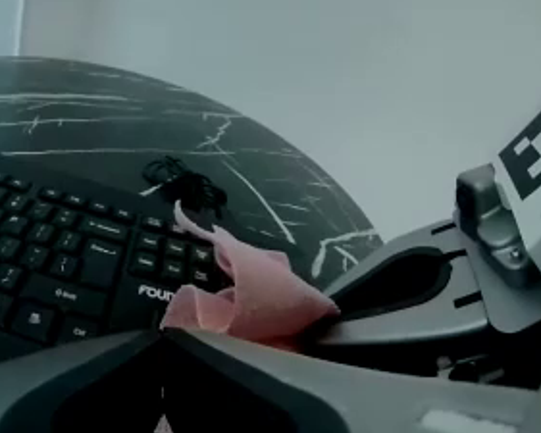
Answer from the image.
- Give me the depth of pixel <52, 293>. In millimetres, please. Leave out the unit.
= 128
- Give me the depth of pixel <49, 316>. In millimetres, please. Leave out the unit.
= 119
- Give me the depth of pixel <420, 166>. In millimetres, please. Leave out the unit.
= 776
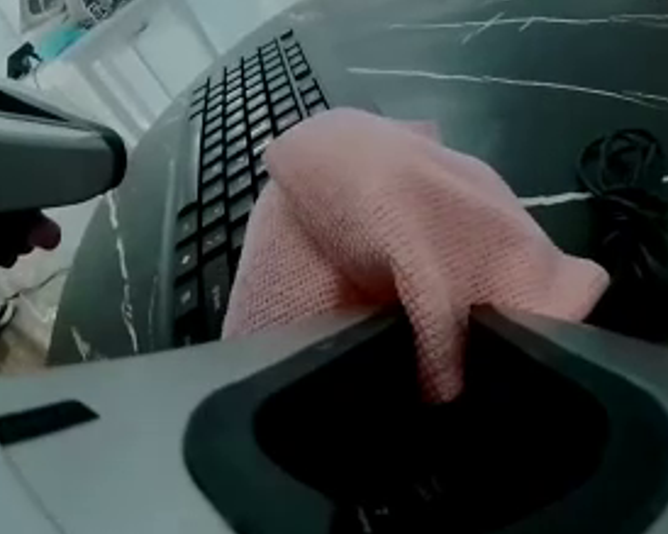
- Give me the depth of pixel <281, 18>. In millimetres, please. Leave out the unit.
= 406
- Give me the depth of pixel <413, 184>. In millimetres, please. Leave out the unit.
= 116
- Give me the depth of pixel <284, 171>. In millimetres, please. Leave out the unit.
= 135
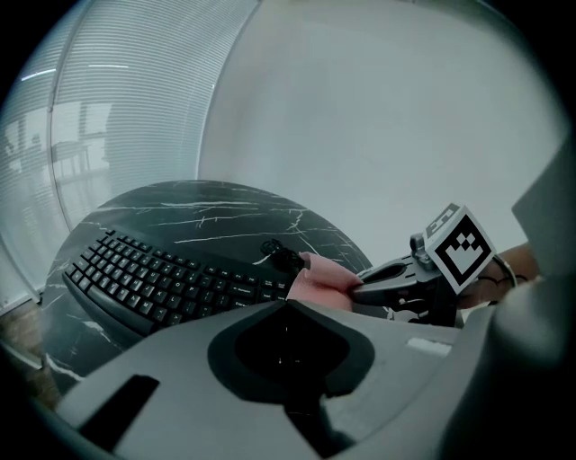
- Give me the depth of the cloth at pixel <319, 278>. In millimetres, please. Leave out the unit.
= 165
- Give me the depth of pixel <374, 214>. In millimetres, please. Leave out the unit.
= 676
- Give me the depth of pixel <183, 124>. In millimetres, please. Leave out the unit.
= 679
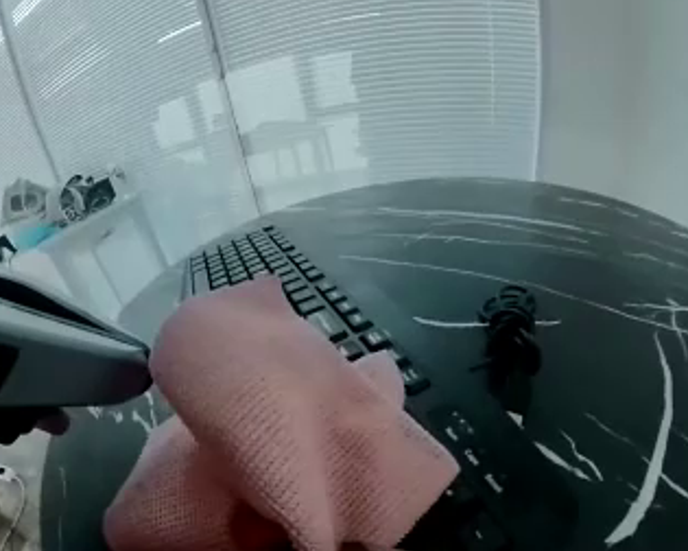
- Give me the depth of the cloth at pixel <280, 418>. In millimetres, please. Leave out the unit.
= 99
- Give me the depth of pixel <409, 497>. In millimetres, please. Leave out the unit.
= 96
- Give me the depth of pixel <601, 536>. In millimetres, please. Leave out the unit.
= 86
